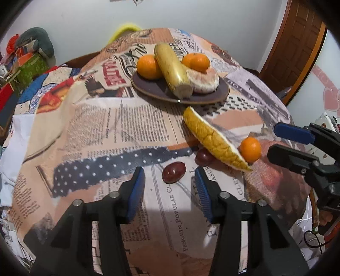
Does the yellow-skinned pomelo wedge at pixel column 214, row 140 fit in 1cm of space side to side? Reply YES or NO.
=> NO
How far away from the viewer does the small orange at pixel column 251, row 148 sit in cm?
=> About 14.1cm
